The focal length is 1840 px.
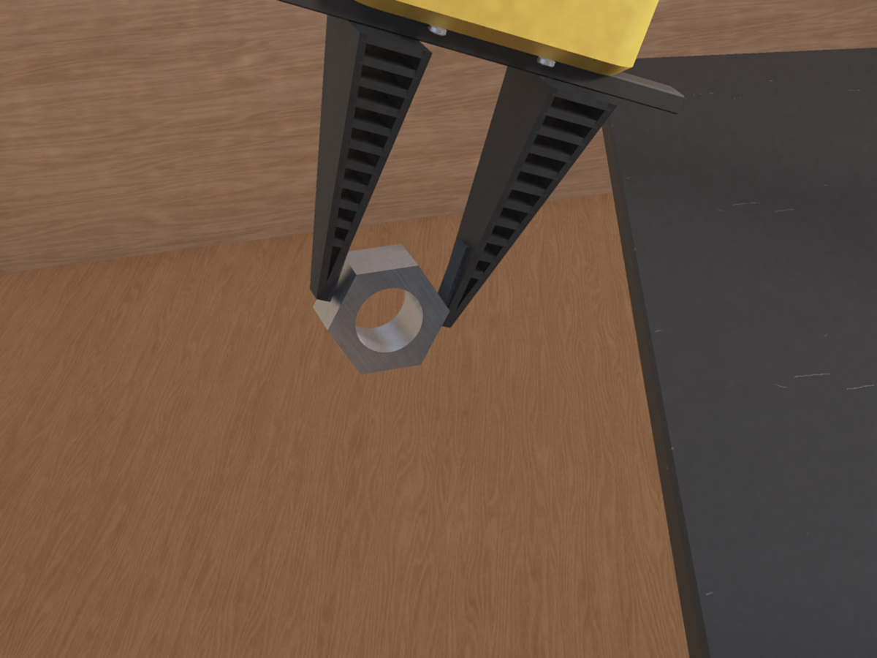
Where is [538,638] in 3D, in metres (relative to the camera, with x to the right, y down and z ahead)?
(0.097, 0.298, 1.765)

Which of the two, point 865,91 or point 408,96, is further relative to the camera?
point 865,91

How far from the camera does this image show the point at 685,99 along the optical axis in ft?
3.46

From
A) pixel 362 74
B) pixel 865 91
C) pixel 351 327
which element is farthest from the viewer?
pixel 865 91

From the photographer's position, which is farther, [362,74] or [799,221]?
[799,221]

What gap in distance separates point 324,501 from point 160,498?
191 mm

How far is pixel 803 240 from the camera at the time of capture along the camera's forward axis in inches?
32.25

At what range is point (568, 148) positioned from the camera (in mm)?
525

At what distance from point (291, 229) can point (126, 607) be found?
116.5 centimetres

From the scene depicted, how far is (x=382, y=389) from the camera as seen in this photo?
234.5 cm

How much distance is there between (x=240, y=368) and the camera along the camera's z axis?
2437 mm

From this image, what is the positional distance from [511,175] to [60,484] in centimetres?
169.8

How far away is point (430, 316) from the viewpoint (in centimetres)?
53.5

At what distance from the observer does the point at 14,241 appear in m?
2.83

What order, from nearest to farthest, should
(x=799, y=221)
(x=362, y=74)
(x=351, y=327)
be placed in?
1. (x=362, y=74)
2. (x=351, y=327)
3. (x=799, y=221)

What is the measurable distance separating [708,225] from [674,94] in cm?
31.7

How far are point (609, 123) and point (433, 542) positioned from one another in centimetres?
100.0

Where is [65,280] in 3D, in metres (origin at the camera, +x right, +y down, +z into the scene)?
(-0.569, -0.074, 2.800)

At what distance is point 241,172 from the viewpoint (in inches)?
113.59

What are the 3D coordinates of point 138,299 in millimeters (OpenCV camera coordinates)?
(-442, -44, 2704)

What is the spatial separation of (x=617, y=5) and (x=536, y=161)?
5.1 cm

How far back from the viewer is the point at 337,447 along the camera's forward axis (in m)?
2.19
